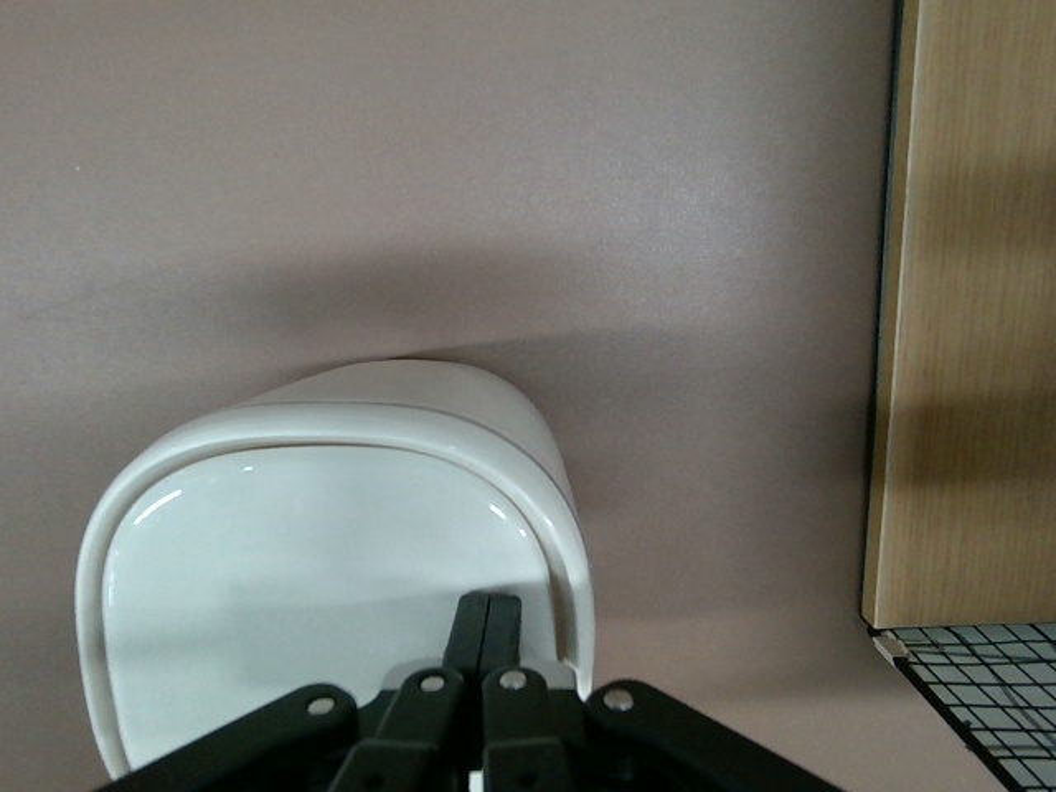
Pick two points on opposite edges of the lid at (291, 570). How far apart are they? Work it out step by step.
Real size ≈ 12.4 cm
Endpoints: (77, 609), (573, 520)
Apparent size = sqrt((573 - 77)^2 + (609 - 520)^2) = 504 px
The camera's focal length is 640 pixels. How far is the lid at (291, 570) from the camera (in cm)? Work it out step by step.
Distance = focal length * real size / apparent size = 640 * 12.4 / 504 = 15.7 cm
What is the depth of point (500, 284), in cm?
27.5
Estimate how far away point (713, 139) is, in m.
0.26
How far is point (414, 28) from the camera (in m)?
0.25
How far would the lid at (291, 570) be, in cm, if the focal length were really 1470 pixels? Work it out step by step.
Distance = focal length * real size / apparent size = 1470 * 12.4 / 504 = 36.2 cm
